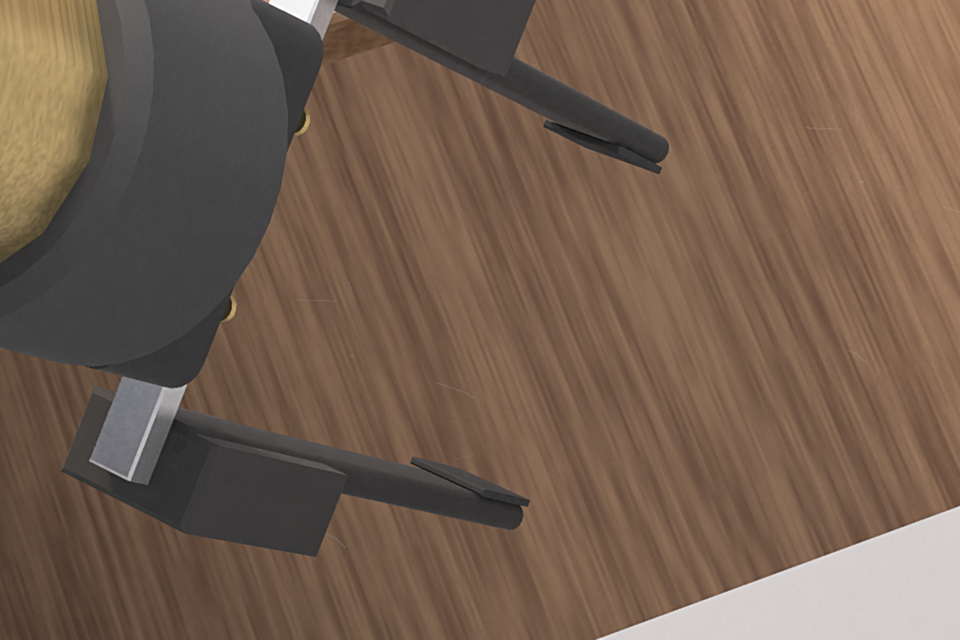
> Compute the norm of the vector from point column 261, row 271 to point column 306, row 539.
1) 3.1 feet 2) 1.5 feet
1
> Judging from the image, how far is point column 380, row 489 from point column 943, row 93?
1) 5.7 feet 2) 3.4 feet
2
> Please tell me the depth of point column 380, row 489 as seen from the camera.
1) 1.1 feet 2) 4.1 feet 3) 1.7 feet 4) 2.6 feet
3
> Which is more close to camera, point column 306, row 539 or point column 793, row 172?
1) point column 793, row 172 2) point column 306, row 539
2
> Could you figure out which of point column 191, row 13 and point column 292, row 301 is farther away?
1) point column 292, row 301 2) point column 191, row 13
1
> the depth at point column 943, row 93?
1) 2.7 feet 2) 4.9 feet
2
